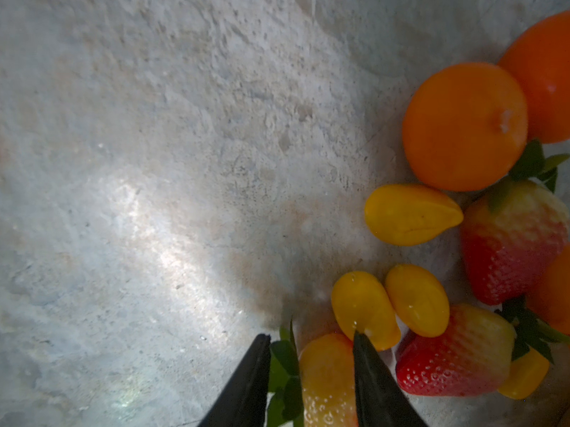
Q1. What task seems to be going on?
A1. The gripper seems to be picking up a piece of fruit.

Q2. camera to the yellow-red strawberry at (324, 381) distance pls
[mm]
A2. ~98 millimetres

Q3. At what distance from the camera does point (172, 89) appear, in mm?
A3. ~87 millimetres

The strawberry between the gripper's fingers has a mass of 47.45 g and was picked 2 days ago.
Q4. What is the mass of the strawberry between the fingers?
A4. Its mass is 47.45 g.

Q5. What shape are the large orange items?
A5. Round, like balls

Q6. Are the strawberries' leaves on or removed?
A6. Still on

